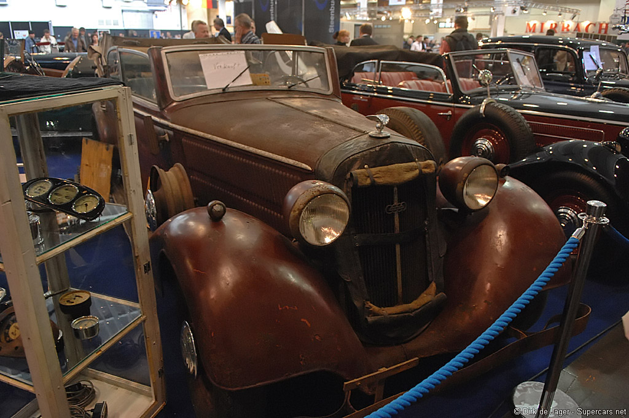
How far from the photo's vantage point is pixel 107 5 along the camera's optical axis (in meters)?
14.0

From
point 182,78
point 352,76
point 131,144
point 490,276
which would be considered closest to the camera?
point 131,144

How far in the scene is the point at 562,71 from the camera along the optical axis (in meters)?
6.82

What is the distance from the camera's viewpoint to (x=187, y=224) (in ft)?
6.66

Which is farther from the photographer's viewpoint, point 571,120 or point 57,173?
point 571,120

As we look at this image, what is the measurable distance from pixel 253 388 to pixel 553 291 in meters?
2.48

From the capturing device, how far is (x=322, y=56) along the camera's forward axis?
368cm

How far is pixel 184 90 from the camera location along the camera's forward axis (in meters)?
3.20

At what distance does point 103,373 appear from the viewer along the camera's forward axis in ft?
7.61

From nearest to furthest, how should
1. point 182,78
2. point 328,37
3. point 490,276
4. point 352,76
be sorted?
point 490,276 < point 182,78 < point 352,76 < point 328,37

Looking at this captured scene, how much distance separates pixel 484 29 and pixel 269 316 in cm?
1835

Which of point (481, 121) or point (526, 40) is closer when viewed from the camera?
point (481, 121)

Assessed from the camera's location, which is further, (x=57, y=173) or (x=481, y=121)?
(x=481, y=121)

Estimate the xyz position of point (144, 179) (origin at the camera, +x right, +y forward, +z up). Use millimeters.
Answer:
(-1366, 3760, 234)

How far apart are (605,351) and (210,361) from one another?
7.49 feet

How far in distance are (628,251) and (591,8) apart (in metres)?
16.0

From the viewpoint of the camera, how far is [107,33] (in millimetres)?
5199

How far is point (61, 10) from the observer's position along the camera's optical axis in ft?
44.0

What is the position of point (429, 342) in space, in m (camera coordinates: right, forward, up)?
(0.51, 2.09, -0.60)

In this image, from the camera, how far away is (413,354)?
2.04 metres

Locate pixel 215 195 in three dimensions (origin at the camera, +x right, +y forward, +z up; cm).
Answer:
(-61, 288, 8)

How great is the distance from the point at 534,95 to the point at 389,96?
165 cm

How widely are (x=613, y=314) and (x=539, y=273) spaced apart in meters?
1.26
